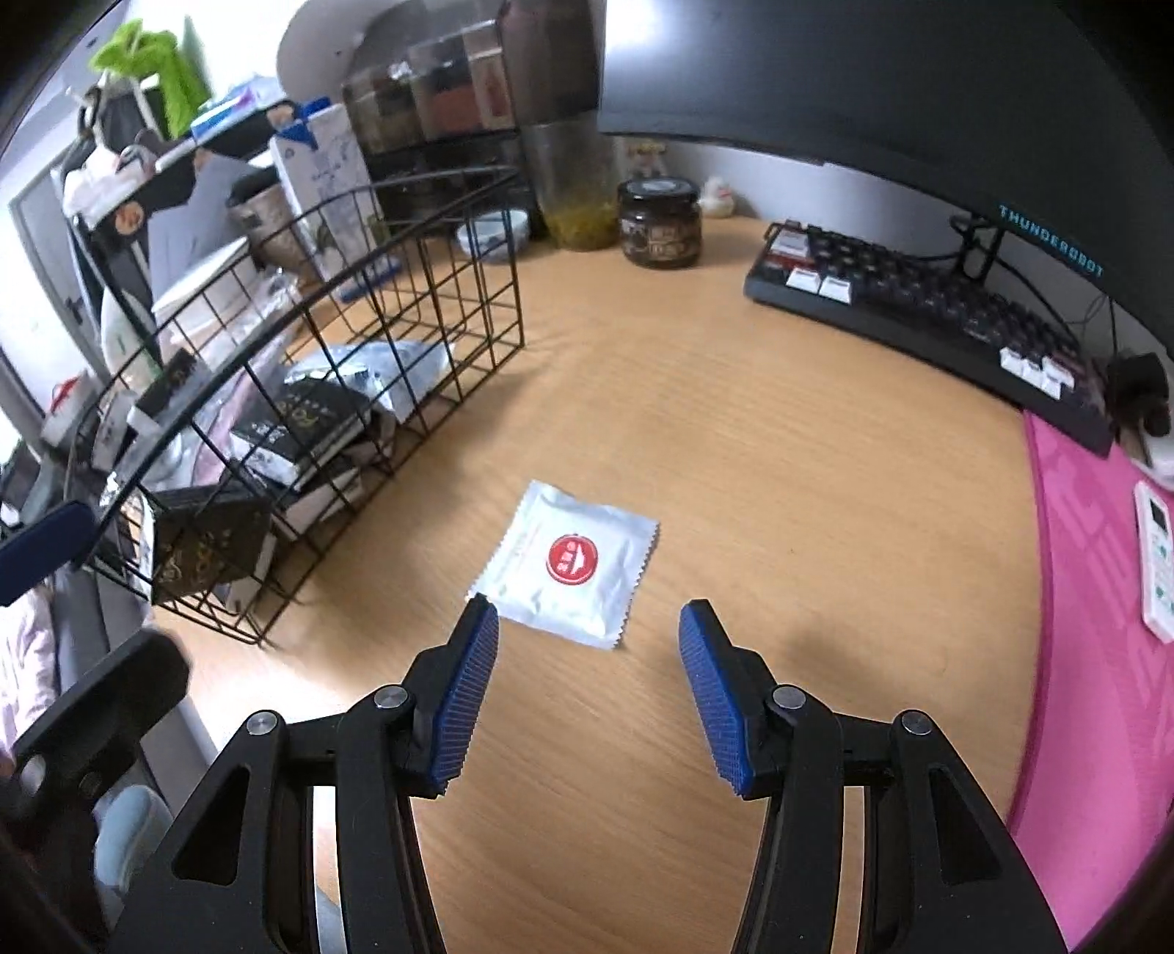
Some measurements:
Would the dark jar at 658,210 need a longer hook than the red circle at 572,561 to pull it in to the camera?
yes

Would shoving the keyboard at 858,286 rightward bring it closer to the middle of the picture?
no

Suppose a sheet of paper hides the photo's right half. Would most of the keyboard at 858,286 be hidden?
yes

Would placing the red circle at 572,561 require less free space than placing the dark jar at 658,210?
yes

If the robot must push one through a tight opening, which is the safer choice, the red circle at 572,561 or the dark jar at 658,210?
the red circle

